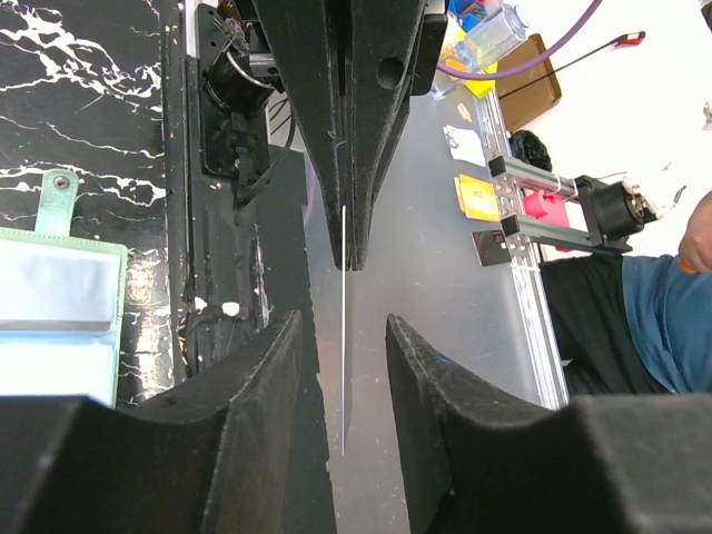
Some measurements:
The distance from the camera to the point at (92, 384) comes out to 30 centimeters.
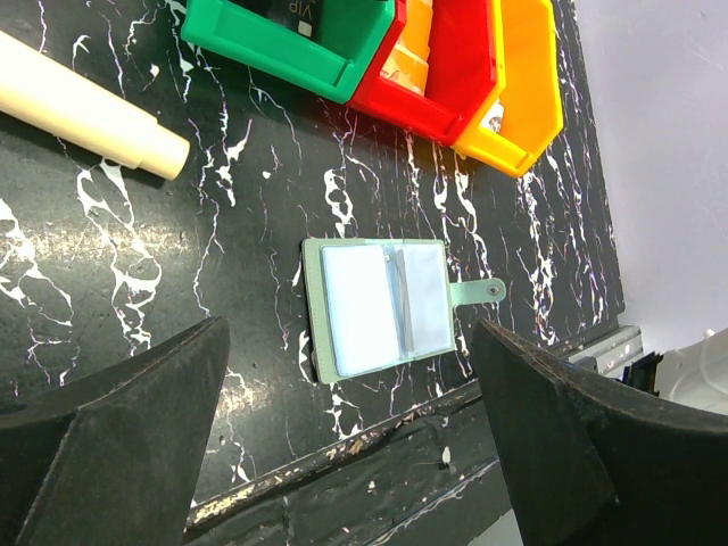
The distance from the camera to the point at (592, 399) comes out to 8 centimeters.
